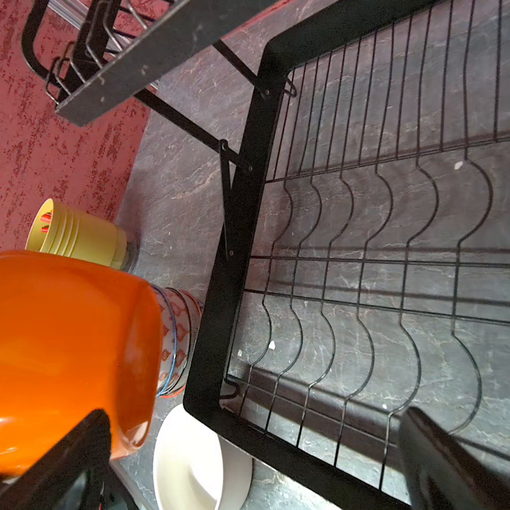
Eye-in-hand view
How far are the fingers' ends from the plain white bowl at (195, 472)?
Approx. 0.337m.

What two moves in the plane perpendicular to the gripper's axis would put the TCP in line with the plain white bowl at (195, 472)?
Left by 0.061m and down by 0.293m.

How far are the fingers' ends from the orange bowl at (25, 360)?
Approx. 0.104m.

